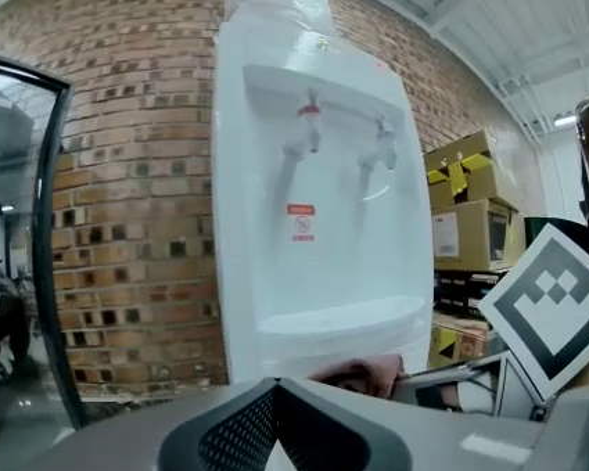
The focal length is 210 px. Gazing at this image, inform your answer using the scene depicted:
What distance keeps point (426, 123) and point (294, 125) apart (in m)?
1.15

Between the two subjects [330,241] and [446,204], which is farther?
[446,204]

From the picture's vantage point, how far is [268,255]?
0.22m

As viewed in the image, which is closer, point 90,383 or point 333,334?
point 333,334

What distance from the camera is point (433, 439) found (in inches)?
1.54

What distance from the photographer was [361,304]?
25.4cm

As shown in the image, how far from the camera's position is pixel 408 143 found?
0.30m

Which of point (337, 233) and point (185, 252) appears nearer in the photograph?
point (337, 233)

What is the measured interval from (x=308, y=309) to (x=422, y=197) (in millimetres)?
230

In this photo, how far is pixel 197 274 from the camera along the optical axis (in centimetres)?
53.2

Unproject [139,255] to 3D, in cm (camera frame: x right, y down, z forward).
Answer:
(-42.0, 4.1, 48.0)

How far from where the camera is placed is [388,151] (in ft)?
0.82

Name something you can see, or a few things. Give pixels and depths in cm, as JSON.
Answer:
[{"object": "dispenser", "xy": [309, 172], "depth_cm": 25.4}]

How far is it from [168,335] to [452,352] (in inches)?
31.88

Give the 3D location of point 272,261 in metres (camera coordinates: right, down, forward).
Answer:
(-0.024, 0.027, 0.221)

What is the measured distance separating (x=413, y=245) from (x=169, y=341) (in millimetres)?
621

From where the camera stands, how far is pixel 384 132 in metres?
0.25

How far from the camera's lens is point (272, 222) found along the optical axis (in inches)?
8.94
